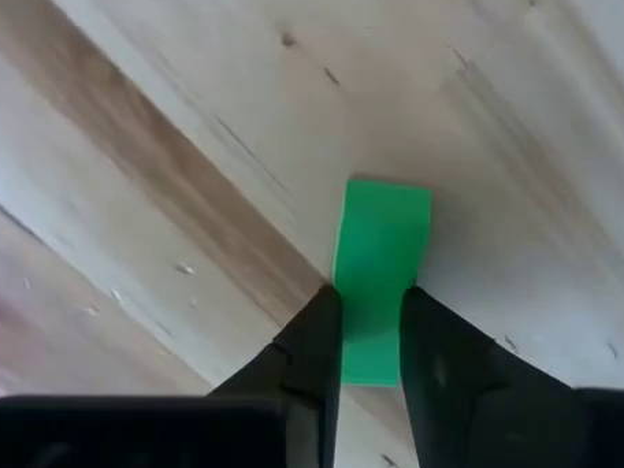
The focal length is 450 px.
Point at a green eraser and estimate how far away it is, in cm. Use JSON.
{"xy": [386, 208], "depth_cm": 9.7}
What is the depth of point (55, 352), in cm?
11.4
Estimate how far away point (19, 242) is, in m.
0.104
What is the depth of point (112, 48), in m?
0.091
